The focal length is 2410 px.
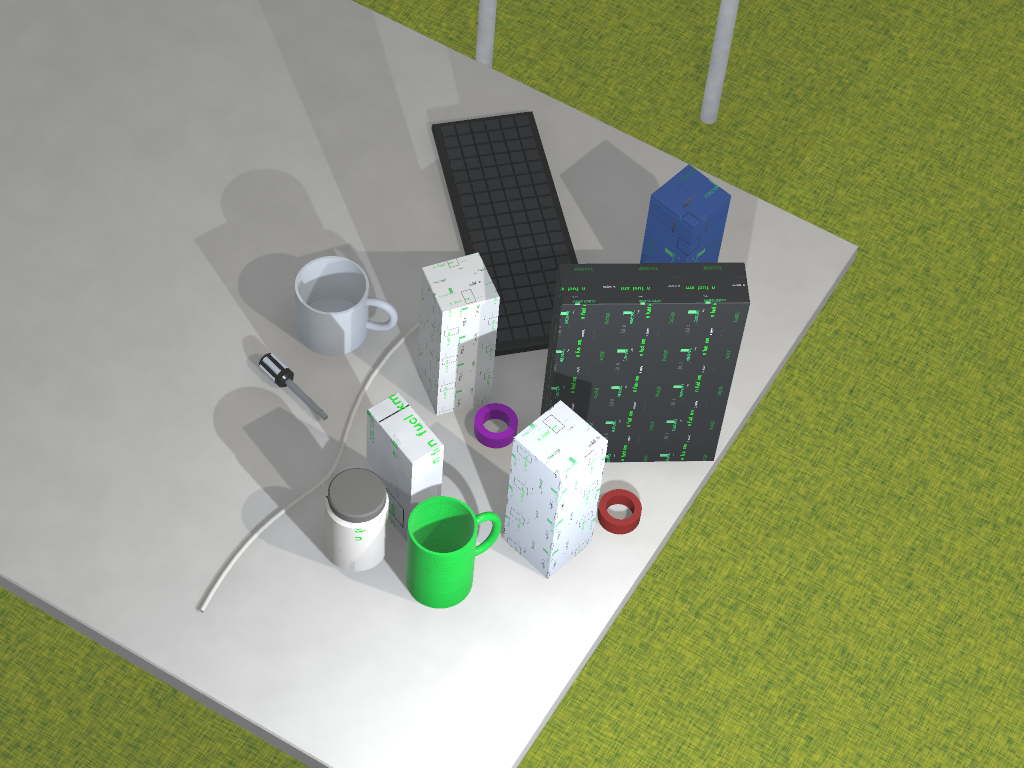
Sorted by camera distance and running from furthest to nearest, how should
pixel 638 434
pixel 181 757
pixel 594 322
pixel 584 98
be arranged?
pixel 584 98 > pixel 181 757 > pixel 638 434 > pixel 594 322

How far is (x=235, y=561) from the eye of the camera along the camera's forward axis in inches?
104.64

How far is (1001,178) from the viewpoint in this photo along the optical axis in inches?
155.65

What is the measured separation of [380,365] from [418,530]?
0.891 feet

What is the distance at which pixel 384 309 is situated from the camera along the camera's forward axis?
2.793m

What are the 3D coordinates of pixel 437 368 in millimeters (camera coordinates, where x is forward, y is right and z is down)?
(2718, -84, -18)

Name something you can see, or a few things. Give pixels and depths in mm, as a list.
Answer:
- box (457, 333): 2667 mm
- jar (356, 519): 2573 mm

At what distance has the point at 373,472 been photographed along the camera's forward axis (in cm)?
260.3

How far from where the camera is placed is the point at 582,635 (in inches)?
103.68

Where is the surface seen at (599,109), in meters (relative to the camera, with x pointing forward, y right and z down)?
(3.989, 0.145, -0.455)

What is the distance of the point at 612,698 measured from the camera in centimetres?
336.3

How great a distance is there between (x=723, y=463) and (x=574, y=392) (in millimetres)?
994

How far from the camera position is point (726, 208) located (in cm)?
275.9

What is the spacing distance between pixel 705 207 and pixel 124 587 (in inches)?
30.57

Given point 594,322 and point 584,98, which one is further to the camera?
point 584,98

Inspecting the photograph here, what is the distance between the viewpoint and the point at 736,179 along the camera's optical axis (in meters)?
3.919

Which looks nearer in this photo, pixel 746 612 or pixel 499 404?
pixel 499 404

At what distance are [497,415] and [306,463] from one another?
0.228m
